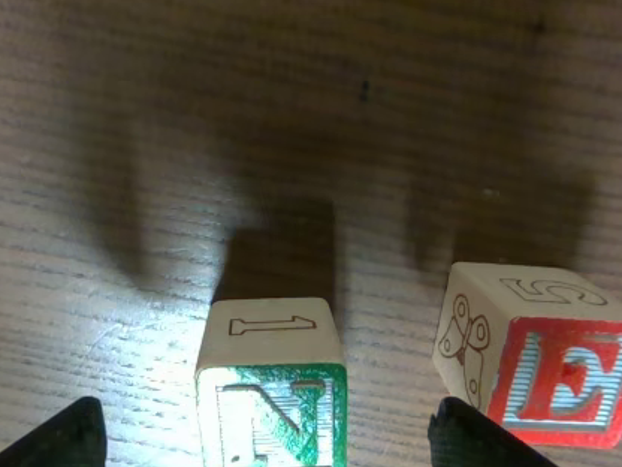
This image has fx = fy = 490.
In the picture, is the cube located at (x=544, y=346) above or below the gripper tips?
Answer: above
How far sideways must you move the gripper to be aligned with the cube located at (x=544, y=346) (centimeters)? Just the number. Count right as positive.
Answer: 5.5
